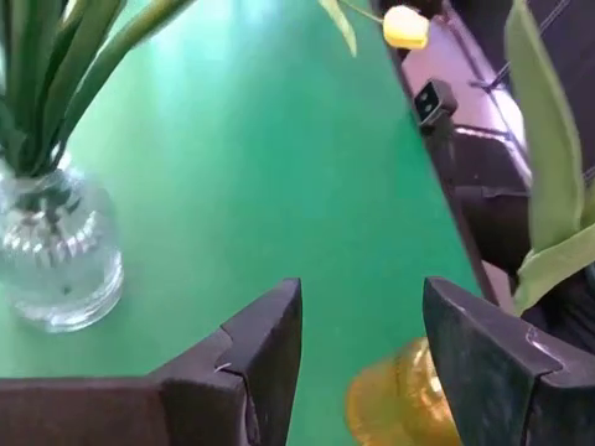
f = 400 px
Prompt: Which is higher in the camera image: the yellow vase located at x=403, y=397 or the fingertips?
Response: the fingertips

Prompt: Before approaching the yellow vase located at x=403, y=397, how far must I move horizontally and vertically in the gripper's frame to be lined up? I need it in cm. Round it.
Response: 4 centimeters right; 12 centimeters down

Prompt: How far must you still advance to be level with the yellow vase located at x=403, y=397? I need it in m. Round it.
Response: 0.09 meters

